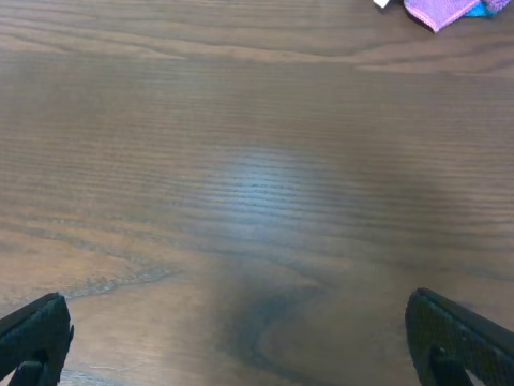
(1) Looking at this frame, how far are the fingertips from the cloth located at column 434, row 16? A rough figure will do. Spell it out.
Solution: three hundred twenty-two millimetres
